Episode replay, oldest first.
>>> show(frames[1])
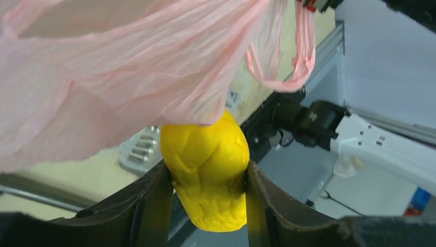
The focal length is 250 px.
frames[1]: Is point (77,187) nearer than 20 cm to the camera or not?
Nope
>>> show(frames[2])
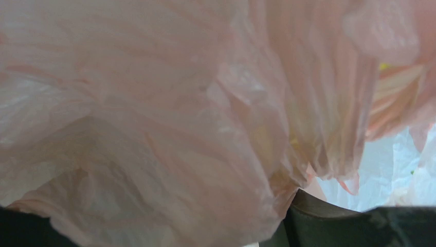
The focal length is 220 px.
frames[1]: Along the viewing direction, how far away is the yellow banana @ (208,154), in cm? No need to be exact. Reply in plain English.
It's about 12 cm away.
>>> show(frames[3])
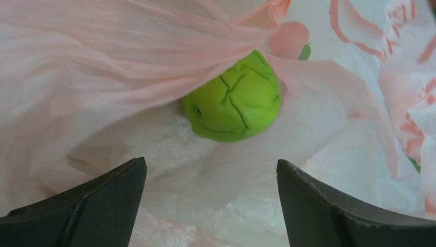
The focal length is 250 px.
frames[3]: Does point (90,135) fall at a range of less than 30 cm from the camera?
Yep
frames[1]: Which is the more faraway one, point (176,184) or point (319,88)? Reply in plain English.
Point (319,88), I'd say.
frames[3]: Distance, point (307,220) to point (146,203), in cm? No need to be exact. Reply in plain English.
My estimate is 13 cm.
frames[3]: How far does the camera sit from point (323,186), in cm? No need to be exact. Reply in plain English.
10 cm.
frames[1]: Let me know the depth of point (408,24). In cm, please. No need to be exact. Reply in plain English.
The camera is 51 cm from point (408,24).
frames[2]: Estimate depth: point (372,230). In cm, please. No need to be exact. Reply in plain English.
Roughly 3 cm from the viewpoint.
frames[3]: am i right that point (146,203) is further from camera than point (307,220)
Yep
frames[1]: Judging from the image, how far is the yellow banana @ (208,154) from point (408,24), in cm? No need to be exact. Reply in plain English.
That's roughly 61 cm.
